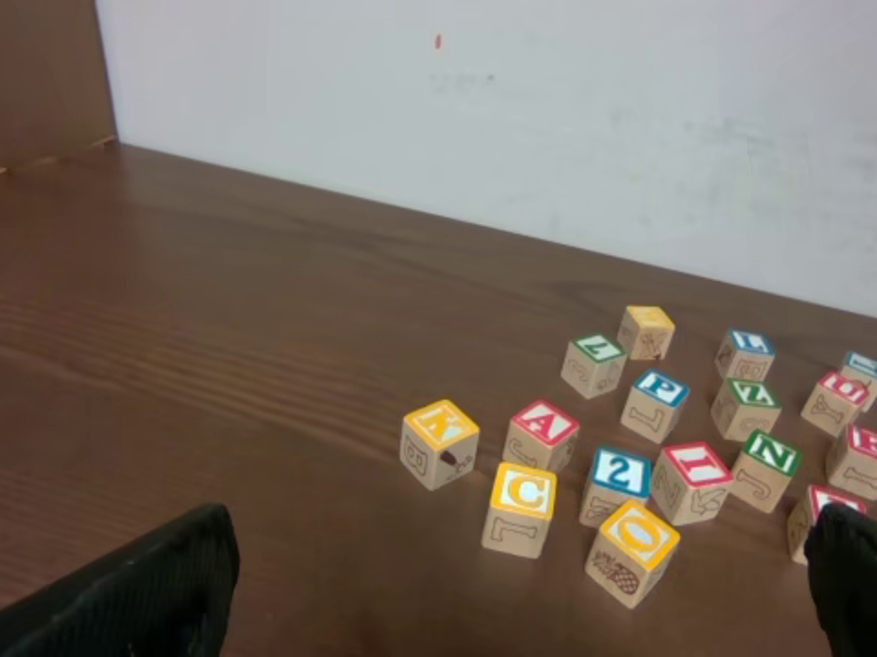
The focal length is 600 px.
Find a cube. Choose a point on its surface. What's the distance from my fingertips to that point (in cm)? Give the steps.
Where the fingertips would meet: at (511, 539), depth: about 9.5 cm
Cube: at (636, 539), depth: about 27.1 cm
Ahead = object depth - fingertip depth = 27.1 - 9.5 = 17.6 cm
Right of the fingertips: about 5.5 cm
Down from the fingertips: about 6.3 cm
Straight-line distance = sqrt(ahead^2 + right^2 + down^2) = sqrt(17.6^2 + 5.5^2 + 6.3^2) = 19.5 cm
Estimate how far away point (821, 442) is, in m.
0.408
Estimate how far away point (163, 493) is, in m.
0.281
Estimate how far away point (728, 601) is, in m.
0.286
